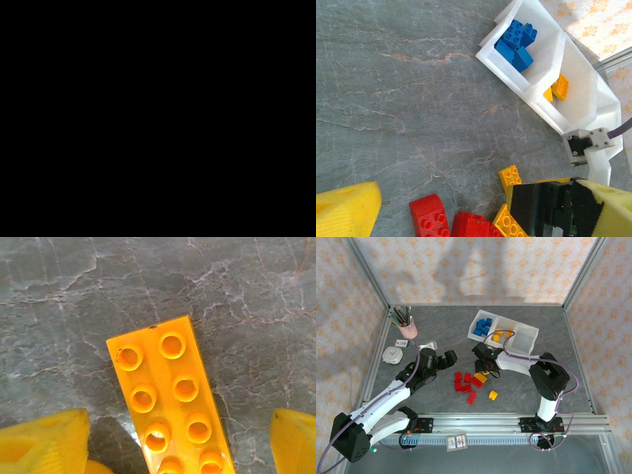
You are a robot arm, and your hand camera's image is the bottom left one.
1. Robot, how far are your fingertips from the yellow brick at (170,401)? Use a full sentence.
The distance separating the yellow brick at (170,401) from the fingertips is 0.4 in.
